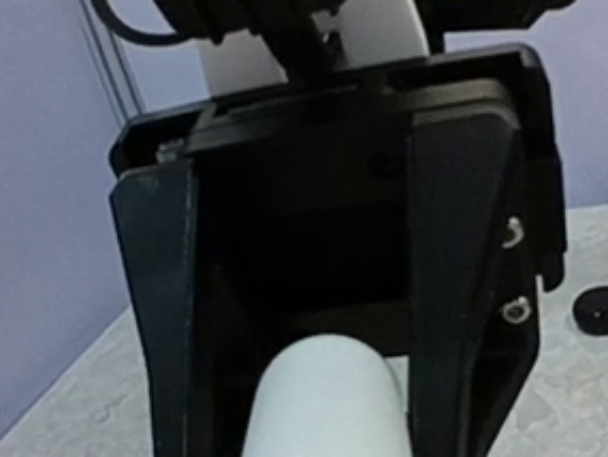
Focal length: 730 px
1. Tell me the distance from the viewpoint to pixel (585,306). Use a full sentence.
Pixel (585,306) appears at a camera distance of 53.9 cm.
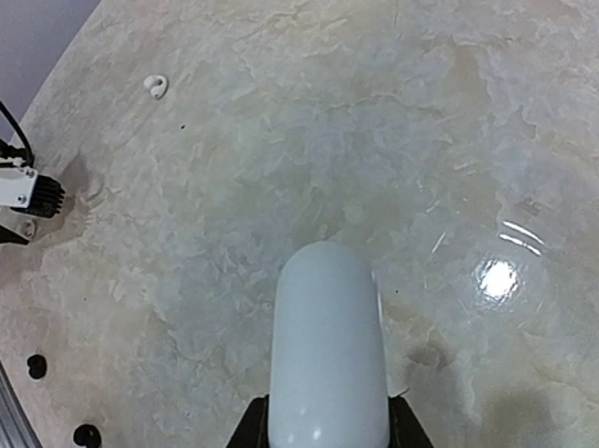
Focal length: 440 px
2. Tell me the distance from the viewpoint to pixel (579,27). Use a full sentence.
Pixel (579,27) appears at a camera distance of 24.0 cm.
